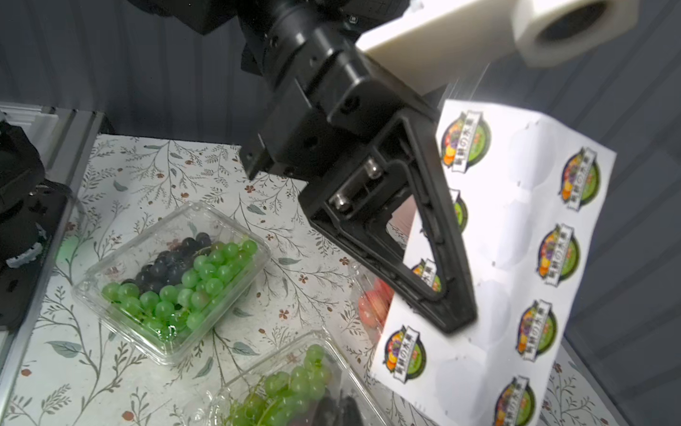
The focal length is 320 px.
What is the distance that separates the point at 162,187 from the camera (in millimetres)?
512

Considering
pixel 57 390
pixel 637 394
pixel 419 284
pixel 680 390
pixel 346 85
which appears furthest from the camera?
pixel 637 394

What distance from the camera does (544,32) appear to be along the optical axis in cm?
10.9

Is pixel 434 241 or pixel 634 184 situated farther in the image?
pixel 634 184

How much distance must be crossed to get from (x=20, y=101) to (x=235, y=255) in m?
0.50

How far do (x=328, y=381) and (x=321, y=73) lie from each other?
0.992ft

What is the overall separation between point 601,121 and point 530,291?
55.1cm

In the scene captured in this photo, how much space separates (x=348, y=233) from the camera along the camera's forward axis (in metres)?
0.14

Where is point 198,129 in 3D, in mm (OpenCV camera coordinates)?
(-291, -158, 669)

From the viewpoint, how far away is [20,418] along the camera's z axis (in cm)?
27.2

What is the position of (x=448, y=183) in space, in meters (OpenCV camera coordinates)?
(0.043, -0.011, 0.129)

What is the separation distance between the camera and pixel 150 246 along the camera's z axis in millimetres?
381

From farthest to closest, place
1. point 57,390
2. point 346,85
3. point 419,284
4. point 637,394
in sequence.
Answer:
point 637,394 > point 57,390 > point 419,284 > point 346,85

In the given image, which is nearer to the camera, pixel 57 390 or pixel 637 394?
pixel 57 390

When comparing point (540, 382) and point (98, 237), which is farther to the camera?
point (98, 237)

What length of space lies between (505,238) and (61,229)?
20.26 inches

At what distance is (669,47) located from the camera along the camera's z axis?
446 mm

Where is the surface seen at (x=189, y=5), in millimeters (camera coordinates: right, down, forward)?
(-73, -93, 161)

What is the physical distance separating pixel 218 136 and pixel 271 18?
0.57m

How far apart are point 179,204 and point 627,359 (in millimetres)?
719

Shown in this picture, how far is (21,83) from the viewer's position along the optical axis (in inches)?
21.18

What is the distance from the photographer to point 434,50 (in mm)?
127

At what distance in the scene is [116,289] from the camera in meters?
0.33
